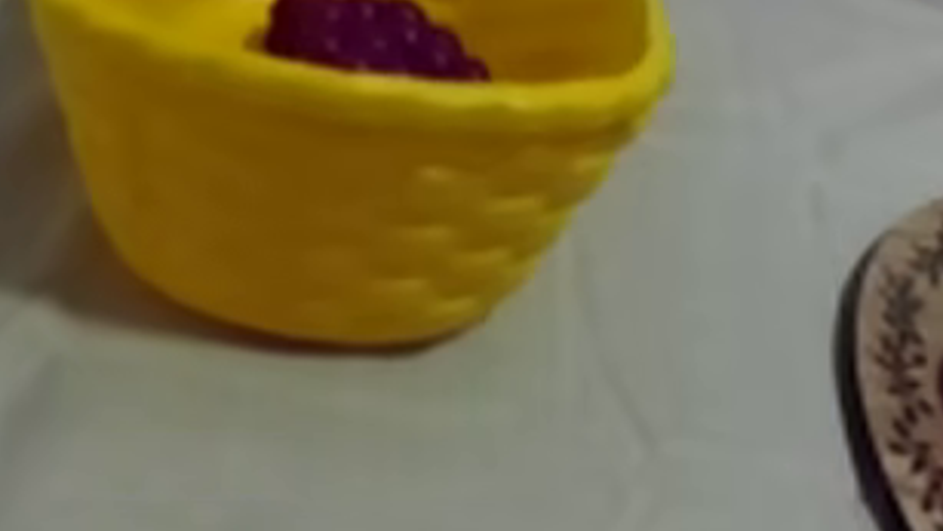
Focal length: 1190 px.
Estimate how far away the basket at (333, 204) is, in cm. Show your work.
Physical size ≈ 17.4 cm
Edges: (50, 65), (668, 65)
Size in the image = 668 - 50 = 618 px
Distance from the camera = focal length × physical size / size in the image = 1190 × 17.4 / 618 = 33.5 cm
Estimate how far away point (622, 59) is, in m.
0.354
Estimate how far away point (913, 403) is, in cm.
38.5
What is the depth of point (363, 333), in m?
0.371
